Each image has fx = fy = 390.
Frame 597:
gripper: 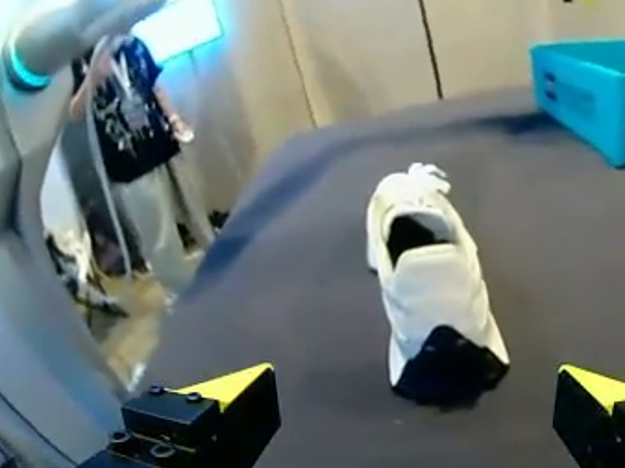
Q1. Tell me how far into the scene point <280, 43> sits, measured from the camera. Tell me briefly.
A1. It's roughly 193.1 cm from the lens.

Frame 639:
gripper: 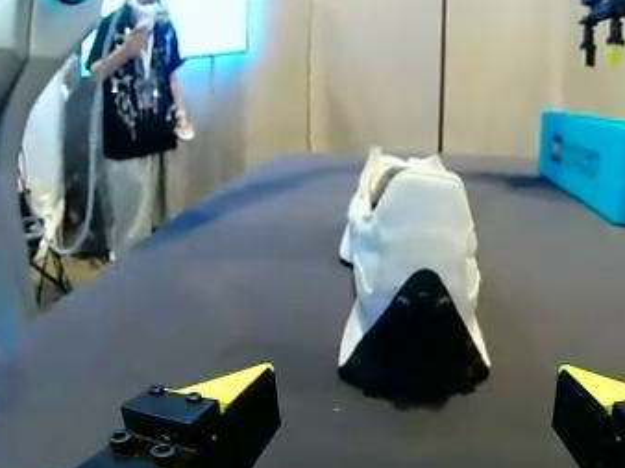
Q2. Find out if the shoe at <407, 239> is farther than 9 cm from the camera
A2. Yep.

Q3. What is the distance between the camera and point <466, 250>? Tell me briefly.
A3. The camera is 18.7 cm from point <466, 250>.

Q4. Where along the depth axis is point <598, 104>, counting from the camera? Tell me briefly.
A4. The depth is 144.2 cm.

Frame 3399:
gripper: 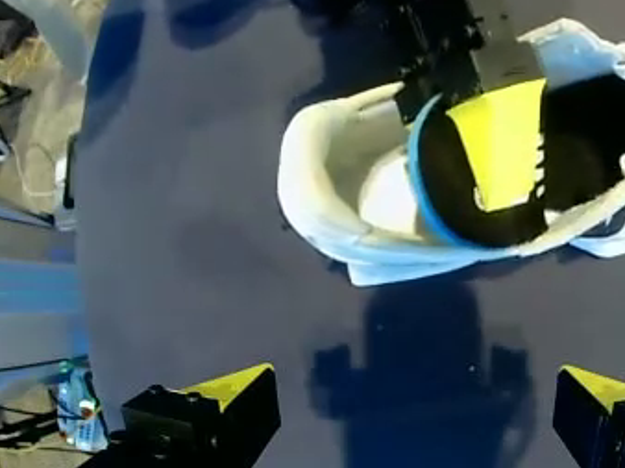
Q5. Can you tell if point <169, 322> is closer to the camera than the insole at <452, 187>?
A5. Nope.

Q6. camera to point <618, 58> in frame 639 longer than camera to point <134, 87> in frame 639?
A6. Nope.

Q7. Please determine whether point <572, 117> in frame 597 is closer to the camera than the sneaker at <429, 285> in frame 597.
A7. Nope.

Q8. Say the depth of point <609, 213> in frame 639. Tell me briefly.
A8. It's roughly 43.0 cm from the lens.

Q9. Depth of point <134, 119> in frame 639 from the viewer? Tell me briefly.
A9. Roughly 152.3 cm from the viewpoint.

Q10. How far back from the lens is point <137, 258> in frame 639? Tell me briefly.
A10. Around 43.4 cm.

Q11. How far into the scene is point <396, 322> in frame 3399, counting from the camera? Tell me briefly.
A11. Around 22.2 cm.

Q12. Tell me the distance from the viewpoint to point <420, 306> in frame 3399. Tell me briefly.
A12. Its depth is about 21.9 cm.

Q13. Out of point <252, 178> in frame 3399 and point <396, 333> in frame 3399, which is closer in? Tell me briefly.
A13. Point <396, 333> in frame 3399 sits closer.

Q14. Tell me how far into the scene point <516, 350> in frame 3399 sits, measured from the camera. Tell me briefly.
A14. Around 19.9 cm.

